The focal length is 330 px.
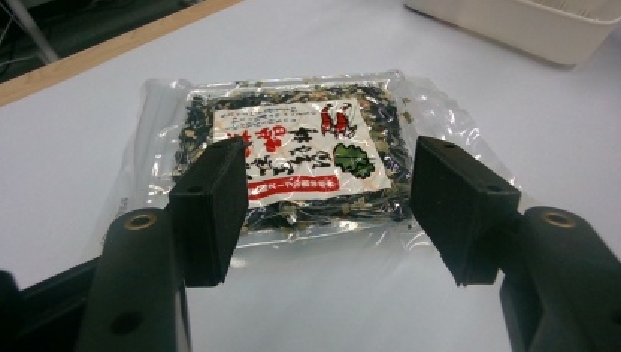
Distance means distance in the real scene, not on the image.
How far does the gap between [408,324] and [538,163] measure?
0.17 meters

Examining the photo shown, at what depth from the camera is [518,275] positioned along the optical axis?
0.228 feet

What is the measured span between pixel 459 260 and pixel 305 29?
0.35 meters

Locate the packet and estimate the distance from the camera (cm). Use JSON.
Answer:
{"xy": [293, 137], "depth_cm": 24.7}

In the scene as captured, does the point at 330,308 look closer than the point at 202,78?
Yes

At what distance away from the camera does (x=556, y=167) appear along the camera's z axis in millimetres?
255

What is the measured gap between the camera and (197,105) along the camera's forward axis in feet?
0.90

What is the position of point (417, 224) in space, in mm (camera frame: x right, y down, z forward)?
(68, 31, 208)

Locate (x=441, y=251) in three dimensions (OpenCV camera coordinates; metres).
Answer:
(0.038, 0.022, 0.094)

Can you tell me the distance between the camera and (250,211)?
0.21m

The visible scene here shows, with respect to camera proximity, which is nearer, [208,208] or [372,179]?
[208,208]

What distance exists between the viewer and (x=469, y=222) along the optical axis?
3.18 inches

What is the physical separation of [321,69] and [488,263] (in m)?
0.28

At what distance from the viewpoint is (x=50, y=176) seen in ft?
0.79

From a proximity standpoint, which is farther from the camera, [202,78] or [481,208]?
[202,78]

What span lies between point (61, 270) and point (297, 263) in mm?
144

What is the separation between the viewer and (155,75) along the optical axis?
319 mm

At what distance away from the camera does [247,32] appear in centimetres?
37.1
